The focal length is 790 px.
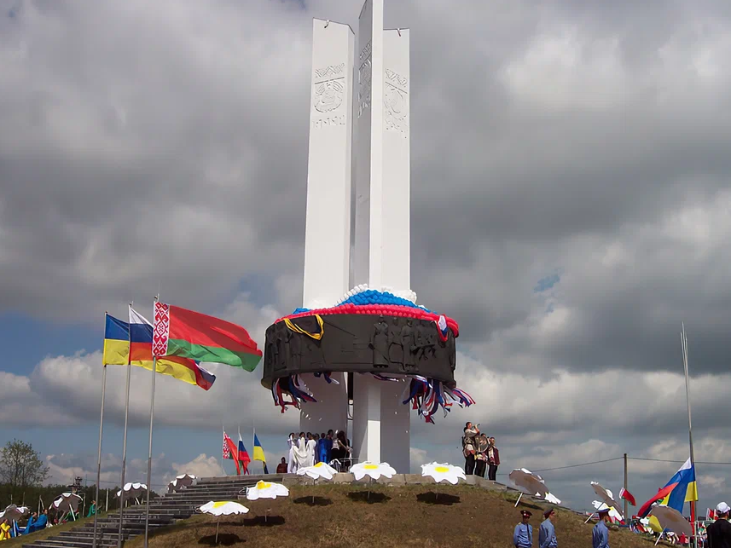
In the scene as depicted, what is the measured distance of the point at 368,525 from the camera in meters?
21.3

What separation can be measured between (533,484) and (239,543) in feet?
30.2

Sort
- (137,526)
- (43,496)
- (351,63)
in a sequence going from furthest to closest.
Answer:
1. (43,496)
2. (351,63)
3. (137,526)

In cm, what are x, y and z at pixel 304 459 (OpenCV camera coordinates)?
(-221, 670, 2865)

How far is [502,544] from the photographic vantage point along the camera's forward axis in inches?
808

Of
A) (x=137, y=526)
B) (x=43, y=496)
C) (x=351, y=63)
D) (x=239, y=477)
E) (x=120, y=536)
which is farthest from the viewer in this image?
(x=43, y=496)

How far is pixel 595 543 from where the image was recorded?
49.0 ft

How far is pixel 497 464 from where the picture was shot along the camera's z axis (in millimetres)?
27669

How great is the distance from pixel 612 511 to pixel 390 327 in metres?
9.50

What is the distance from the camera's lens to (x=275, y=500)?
2323 centimetres

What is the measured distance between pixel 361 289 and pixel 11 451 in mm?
47505

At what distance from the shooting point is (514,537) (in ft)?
58.6

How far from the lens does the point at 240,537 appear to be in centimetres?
2019

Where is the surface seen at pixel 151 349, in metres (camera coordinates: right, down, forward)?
(-5.80, 2.06, 21.57)

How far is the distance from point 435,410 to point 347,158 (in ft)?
35.7

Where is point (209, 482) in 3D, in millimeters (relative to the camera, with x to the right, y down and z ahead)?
(-5564, 7450, 28388)

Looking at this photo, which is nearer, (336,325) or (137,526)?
(137,526)

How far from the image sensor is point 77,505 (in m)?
34.9

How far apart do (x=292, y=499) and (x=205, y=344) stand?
17.7 feet

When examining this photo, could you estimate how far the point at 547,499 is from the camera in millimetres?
24864

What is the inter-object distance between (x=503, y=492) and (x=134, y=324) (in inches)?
519

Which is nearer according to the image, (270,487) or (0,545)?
(270,487)

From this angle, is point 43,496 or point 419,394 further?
point 43,496
